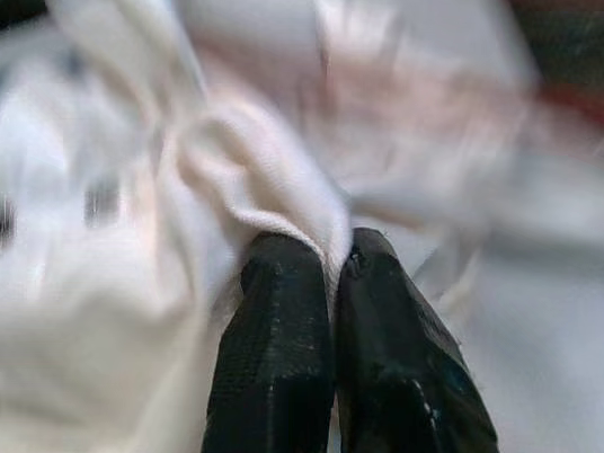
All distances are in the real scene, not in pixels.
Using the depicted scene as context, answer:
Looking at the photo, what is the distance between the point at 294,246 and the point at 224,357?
23 mm

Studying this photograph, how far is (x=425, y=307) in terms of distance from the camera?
0.070 metres

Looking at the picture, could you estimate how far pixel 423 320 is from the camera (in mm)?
65

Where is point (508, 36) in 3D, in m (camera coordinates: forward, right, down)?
(0.336, 0.154, -0.141)

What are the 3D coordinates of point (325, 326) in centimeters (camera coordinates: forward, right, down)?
(6.5, 0.3, 1.4)

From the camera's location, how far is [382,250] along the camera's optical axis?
76 mm

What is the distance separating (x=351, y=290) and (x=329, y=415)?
1.8cm

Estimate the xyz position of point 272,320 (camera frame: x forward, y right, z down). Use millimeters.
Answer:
(63, -4, 13)

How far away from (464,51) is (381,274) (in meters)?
0.318

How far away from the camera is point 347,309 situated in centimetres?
6.9

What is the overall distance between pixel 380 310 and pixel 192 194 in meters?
0.050

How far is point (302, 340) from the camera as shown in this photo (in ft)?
0.200

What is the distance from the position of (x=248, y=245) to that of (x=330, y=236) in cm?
1.7

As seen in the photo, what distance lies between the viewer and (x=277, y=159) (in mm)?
89

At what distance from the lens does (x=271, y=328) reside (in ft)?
0.202

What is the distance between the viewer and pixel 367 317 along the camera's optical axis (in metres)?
0.065

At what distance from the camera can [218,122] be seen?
9.7 centimetres
